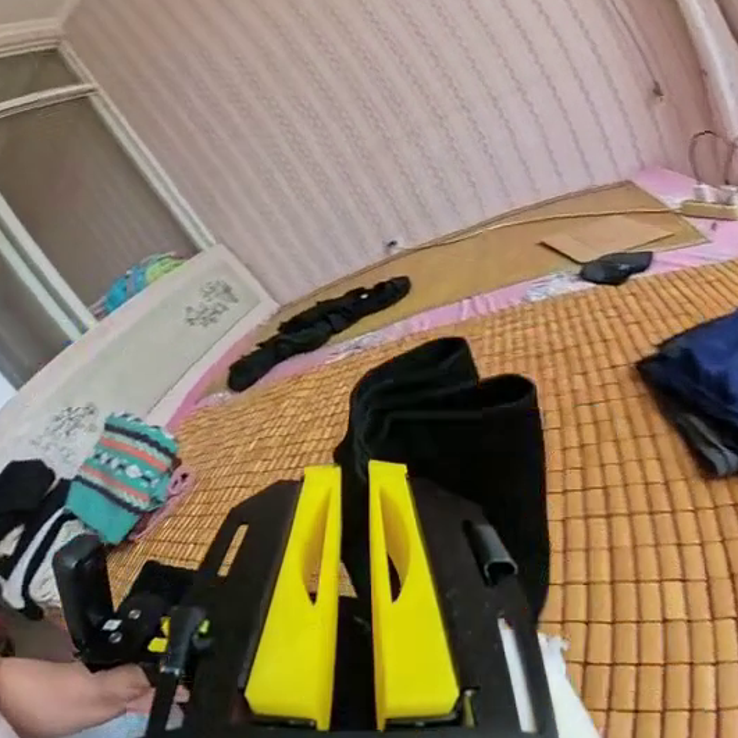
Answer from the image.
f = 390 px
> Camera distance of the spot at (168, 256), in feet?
5.8
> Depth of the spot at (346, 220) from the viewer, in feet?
5.7
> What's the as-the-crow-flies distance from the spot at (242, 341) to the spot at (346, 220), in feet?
2.3
